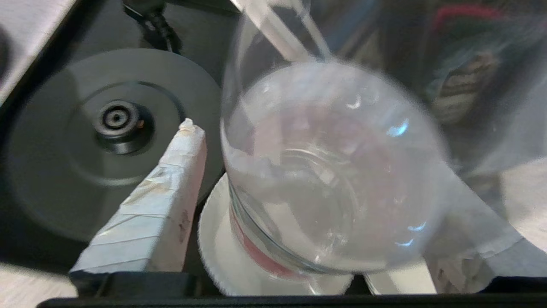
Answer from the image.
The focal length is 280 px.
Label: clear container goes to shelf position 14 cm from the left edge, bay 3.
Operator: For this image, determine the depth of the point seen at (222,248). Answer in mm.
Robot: about 168 millimetres
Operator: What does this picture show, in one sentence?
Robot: A clear, see-through container is seen from above beside a round black base with a connector in its middle, with a gripper finger wrapped in whitish tape nearby.
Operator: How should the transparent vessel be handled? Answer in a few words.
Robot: Grip its sides gently and keep it upright.
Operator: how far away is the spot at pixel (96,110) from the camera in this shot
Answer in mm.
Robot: about 183 millimetres
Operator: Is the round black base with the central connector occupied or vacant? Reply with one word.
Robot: Vacant
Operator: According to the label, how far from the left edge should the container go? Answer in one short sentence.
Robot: It should go 14 cm from the left edge.
